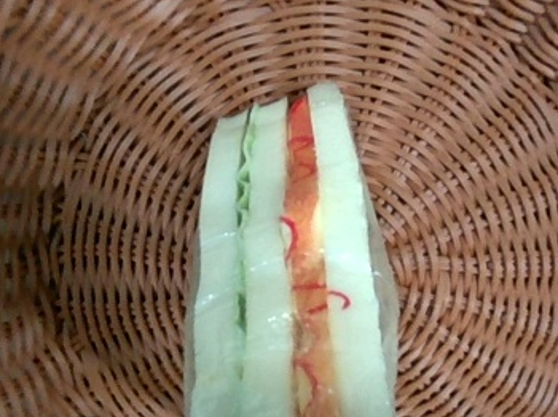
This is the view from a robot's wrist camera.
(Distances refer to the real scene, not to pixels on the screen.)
### Can you measure the point at [541, 413] to the point at [131, 88]?
203 millimetres.

### How much distance separates the camera from the point at [311, 10]?
233 millimetres.

### From where this photo was taken, how far away is the point at [428, 43]?
231 millimetres.

### Camera-to-point at [282, 179] range?
188 millimetres.

### Compute the depth of the point at [523, 85] in camera coordinates.
228 millimetres.

